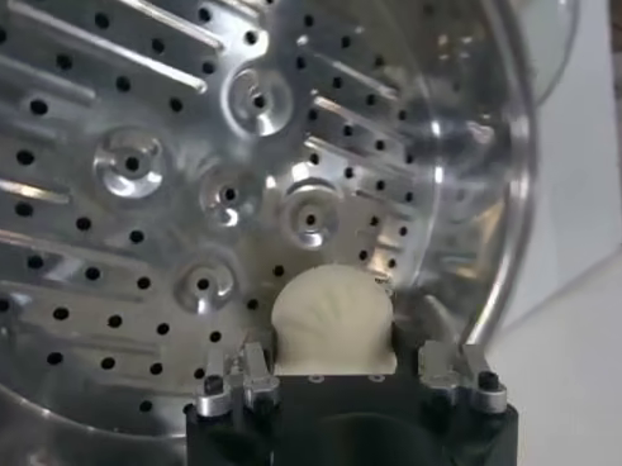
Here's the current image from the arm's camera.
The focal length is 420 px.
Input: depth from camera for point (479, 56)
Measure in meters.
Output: 0.219 m, roughly.
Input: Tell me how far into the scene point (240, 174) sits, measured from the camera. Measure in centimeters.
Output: Depth: 22.7 cm.
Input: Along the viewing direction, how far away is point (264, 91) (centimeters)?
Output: The camera is 22.5 cm from point (264, 91).
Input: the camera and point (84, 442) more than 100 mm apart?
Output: yes
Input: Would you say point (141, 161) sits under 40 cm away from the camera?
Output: yes
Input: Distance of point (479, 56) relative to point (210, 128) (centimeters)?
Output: They're about 14.6 cm apart.
